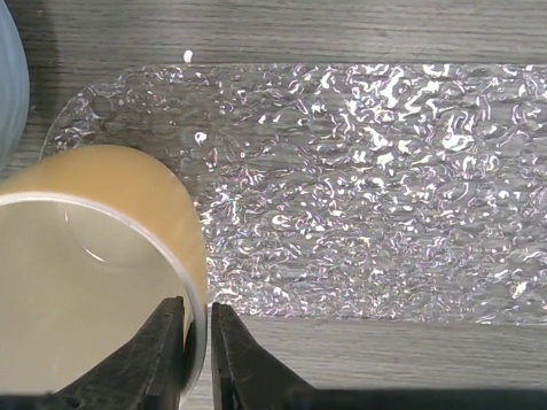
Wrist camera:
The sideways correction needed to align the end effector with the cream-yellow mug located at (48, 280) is 55mm left.
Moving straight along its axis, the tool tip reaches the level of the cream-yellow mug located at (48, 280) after 29mm.
